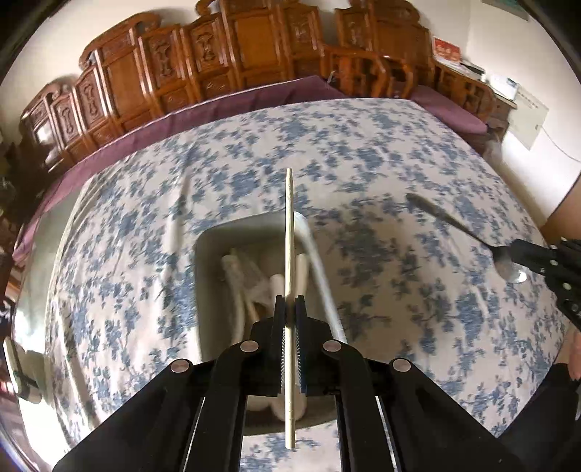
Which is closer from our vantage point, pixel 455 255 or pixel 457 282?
pixel 457 282

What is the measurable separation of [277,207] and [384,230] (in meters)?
0.15

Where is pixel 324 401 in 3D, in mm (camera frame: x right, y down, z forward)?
(33, 149, 177)

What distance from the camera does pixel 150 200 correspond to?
0.35m

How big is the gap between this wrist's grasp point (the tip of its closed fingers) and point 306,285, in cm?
11.8

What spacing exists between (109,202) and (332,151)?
48.6cm

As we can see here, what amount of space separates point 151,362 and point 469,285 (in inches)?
16.67

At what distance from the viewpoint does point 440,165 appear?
14.19 inches

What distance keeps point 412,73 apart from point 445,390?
2.951 feet

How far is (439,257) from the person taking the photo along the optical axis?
0.26 meters

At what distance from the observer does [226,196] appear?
33.5 cm

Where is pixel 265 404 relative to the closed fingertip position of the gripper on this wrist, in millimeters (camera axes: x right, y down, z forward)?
(-22, 110, 37)

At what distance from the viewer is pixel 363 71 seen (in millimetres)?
628

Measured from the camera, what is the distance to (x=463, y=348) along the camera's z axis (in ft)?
0.62

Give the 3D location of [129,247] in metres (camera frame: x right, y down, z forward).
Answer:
(-0.262, 0.001, 0.297)

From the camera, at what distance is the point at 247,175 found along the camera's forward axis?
357 mm

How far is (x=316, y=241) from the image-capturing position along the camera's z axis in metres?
0.28

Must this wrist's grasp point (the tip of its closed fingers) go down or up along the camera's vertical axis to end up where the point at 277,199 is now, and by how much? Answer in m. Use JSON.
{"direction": "up", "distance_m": 0.104}

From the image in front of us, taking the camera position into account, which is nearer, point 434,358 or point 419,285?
point 434,358

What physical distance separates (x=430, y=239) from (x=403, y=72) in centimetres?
73.3

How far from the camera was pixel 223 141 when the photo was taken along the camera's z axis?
1.400 feet

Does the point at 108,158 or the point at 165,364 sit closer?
the point at 165,364

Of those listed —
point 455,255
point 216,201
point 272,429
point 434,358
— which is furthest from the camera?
point 216,201

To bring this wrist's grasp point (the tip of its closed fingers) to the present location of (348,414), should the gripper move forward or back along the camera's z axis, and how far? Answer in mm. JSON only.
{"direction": "back", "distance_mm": 82}

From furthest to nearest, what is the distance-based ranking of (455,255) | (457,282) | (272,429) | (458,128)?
(458,128) > (455,255) > (457,282) > (272,429)

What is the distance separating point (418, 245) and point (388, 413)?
265 millimetres

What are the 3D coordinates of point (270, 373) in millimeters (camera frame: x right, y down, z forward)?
(-7, 45, 71)
